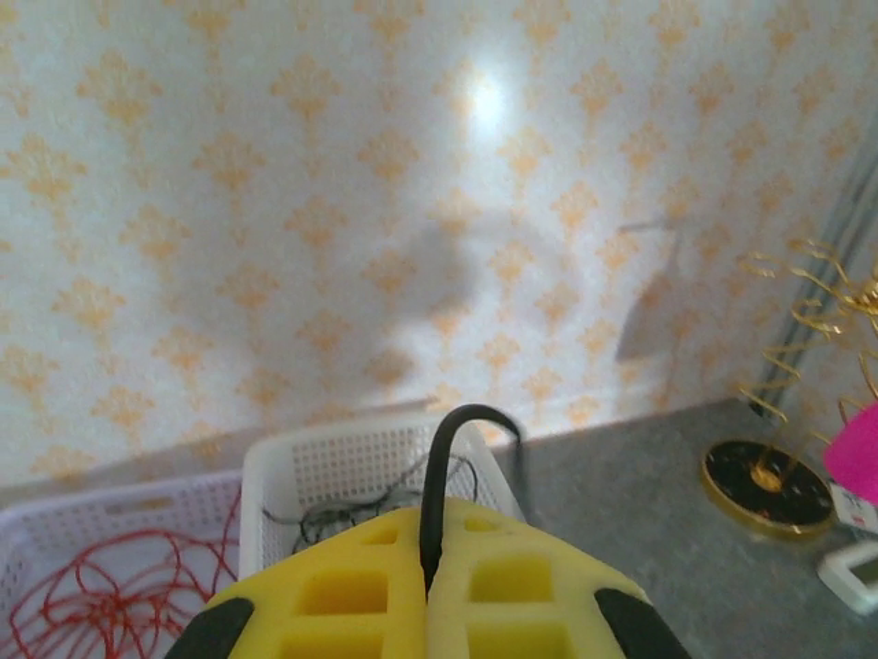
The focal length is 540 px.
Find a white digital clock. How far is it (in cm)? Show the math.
Position in the image: (848, 570)
Edge pixels: (847, 547), (847, 606)
Size in the image = 606 - 547 = 59 px
Real size ≈ 6.4 cm
Distance from the camera = focal length · real size / size in the image = 540 · 6.4 / 59 = 58.6 cm
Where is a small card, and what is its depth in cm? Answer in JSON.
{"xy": [855, 511], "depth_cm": 67.5}
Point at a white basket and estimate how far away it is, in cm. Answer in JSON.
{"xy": [297, 470], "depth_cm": 62.5}
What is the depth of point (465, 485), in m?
0.628
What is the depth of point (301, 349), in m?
0.591
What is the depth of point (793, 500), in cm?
67.3
